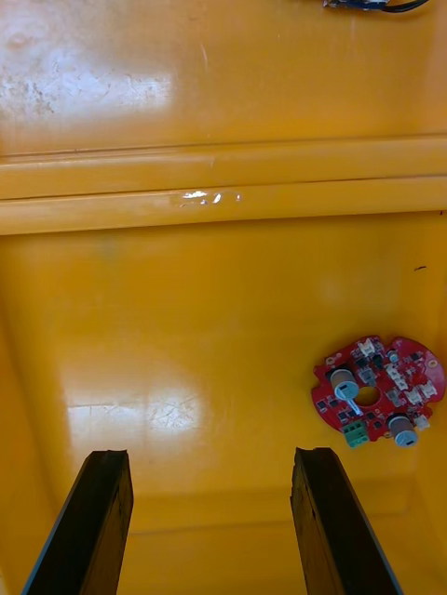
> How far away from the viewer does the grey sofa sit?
I can't find the grey sofa in this picture.
